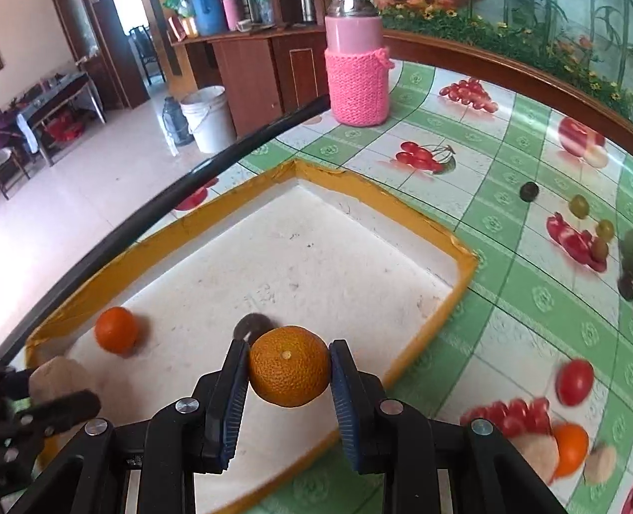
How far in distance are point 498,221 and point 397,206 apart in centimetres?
12.2

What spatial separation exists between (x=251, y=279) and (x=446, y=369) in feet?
0.499

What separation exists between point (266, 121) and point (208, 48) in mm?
779

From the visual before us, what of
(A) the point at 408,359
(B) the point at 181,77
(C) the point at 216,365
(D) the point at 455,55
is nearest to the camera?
(A) the point at 408,359

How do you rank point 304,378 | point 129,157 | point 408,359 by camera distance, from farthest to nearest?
1. point 129,157
2. point 408,359
3. point 304,378

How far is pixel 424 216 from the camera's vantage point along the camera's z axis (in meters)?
0.194

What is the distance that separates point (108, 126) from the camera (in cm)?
257.7

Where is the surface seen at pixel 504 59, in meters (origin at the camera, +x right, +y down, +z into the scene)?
(0.663, -0.676, 0.739)

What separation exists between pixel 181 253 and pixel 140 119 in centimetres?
310.9

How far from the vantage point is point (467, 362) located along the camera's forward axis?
17.4 cm

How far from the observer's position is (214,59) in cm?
161.9

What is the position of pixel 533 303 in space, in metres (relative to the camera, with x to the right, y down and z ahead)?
(0.172, 0.034, 0.194)

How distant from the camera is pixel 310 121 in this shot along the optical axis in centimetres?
38.1

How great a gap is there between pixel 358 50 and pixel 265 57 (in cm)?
111.3

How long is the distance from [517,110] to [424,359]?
0.390m

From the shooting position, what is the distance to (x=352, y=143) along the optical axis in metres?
0.341

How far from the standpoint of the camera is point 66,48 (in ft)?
8.025

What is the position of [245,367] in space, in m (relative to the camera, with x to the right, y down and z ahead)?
(-0.025, 0.040, 0.102)

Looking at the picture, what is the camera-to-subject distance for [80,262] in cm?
24.6

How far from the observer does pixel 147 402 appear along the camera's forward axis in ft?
0.542

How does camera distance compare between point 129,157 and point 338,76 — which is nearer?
point 338,76

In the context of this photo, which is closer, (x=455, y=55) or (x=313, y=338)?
(x=313, y=338)

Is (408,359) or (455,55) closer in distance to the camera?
(408,359)
